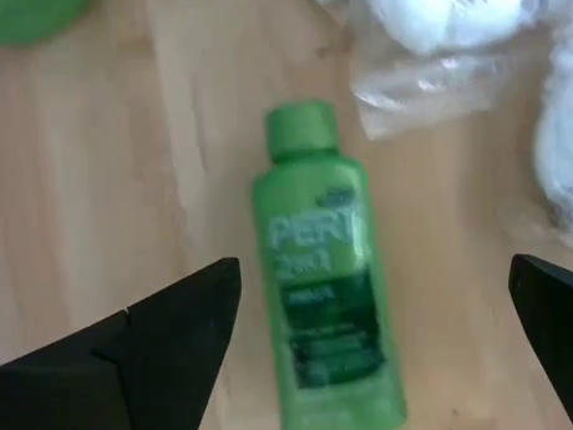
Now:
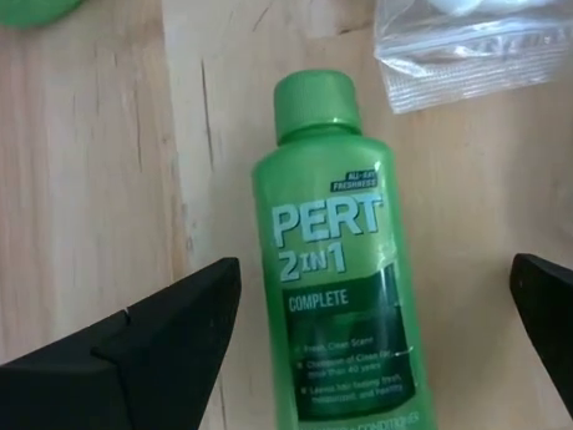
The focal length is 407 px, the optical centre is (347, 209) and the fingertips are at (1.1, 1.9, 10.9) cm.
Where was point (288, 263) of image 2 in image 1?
[283, 264]
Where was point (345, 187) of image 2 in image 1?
[329, 202]
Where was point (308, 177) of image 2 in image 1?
[298, 194]
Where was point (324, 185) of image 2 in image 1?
[311, 200]
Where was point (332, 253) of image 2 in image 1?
[319, 255]
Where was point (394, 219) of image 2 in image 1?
[368, 227]
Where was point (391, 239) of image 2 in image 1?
[366, 244]
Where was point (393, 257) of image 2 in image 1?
[367, 258]
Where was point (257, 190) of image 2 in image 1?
[255, 203]
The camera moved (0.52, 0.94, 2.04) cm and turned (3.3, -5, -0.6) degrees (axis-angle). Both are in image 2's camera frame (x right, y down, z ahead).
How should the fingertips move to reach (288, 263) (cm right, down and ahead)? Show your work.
In image 1: (283, 264)
Lens distortion: small
Corrected for the turn = (283, 264) rotated by (-3.3, 5, 0.6) degrees = (318, 287)
Disparity in x = 318 − 288 = 30 px
Pixels from centre = 318 − 347 = -29 px
Depth = (focal length × move right − pixels from centre × move ahead) ÷ disparity = (407 × 0.52 − (-29) × 2.04) ÷ 30 = (211.64 − (-59.16)) ÷ 30 = 270.8 ÷ 30 = 9.0 cm
Right of the camera = (x − centre x) × depth ÷ focal length = (288 − 347) × 9.0 ÷ 407 = -1.3 cm
Down from the camera = (y − centre y) × depth ÷ focal length = (263 − 209) × 9.0 ÷ 407 = 1.2 cm
Offset = (right, down, depth) − fingertips = (-1.3, 1.2, 9.0) − (1.1, 1.9, 10.9) = (-2.4, -0.7, -1.9) cm
Between the fingers? maybe
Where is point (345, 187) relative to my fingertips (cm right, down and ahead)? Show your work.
In image 1: (329, 202)
Lens distortion: small
Corrected for the turn = (329, 202) rotated by (-3.3, 5, 0.6) degrees = (365, 225)
Disparity in y = 225 − 187 = 38 px
Pixels from centre = 225 − 209 = 16 px
Depth = (focal length × move down − pixels from centre × move ahead) ÷ disparity = (407 × 0.94 − 16 × 2.04) ÷ 38 = (382.58 − 32.64) ÷ 38 = 349.94 ÷ 38 = 9.2 cm
Right of the camera = (x − centre x) × depth ÷ focal length = (345 − 347) × 9.2 ÷ 407 = 0.0 cm
Down from the camera = (y − centre y) × depth ÷ focal length = (187 − 209) × 9.2 ÷ 407 = -0.5 cm
Offset = (right, down, depth) − fingertips = (0.0, -0.5, 9.2) − (1.1, 1.9, 10.9) = (-1.1, -2.4, -1.7) cm
Between the fingers? no
